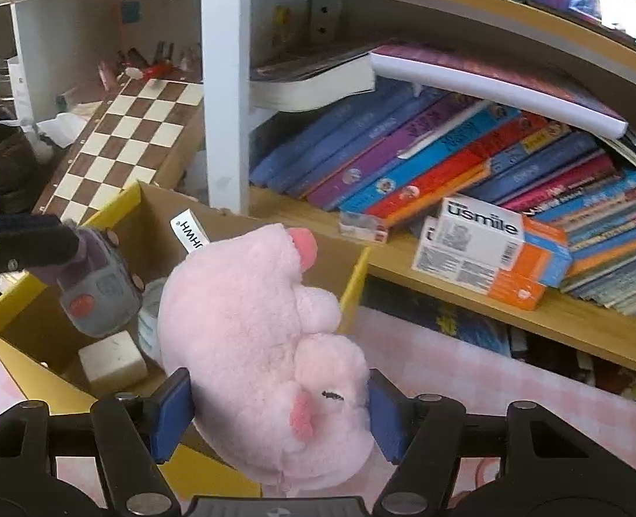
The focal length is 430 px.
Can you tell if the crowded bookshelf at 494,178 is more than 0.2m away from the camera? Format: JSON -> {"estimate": true}
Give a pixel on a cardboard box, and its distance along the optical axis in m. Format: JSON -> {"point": [352, 289], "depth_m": 0.318}
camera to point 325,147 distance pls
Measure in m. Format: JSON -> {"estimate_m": 0.478}
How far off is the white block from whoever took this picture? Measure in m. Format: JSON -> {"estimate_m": 0.337}
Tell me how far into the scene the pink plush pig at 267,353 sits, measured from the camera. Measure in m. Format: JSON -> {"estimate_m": 0.127}
